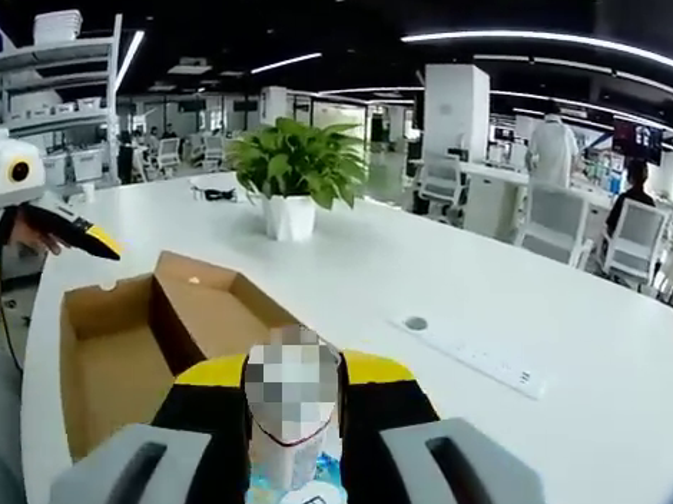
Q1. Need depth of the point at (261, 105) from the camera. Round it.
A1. The depth is 5.63 meters.

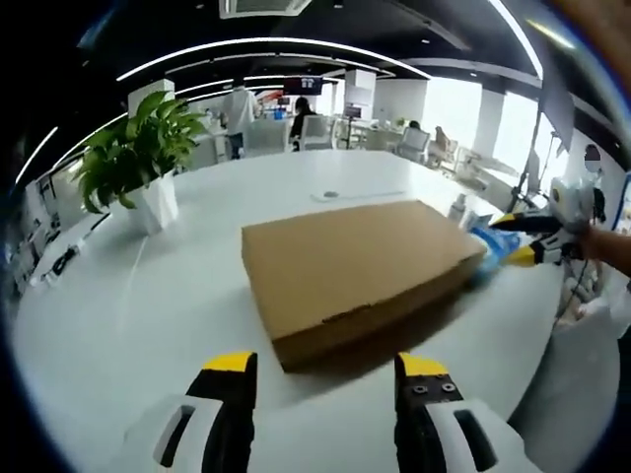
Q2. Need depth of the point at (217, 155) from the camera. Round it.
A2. The depth is 2.64 meters.

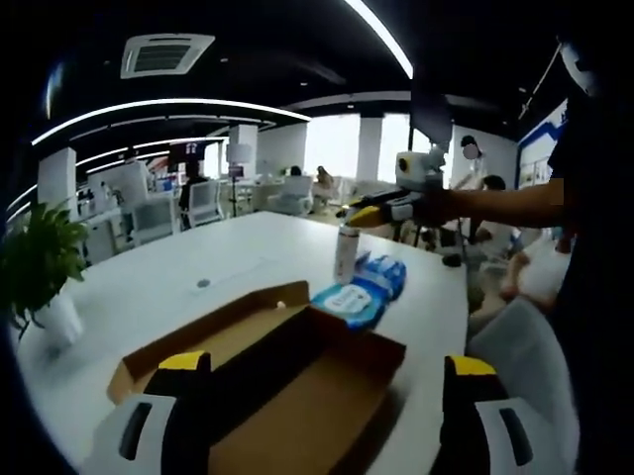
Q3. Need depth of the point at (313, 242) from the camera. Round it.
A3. The depth is 0.80 meters.

